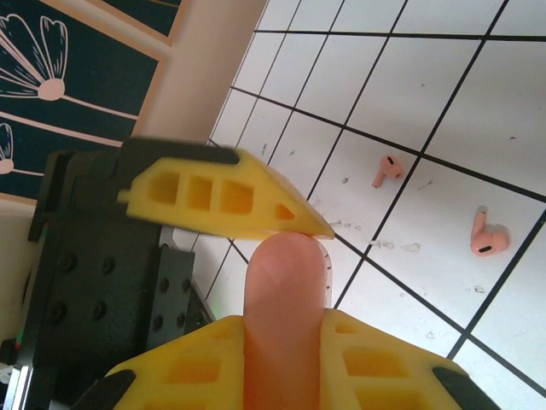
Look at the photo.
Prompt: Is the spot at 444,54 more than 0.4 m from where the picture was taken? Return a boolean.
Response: False

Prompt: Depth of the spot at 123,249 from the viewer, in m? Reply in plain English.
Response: I'd say 0.131 m.

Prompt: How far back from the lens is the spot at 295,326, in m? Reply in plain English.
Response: Roughly 0.080 m.

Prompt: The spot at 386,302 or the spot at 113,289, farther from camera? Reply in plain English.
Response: Farther: the spot at 386,302

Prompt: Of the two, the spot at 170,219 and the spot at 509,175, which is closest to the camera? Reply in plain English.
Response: It's the spot at 170,219.

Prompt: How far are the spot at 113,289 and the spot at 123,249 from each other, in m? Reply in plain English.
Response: Roughly 0.015 m.

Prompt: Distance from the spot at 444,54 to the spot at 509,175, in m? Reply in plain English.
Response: Looks like 0.125 m.

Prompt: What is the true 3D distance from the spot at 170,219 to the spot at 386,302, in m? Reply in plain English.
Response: roughly 0.223 m

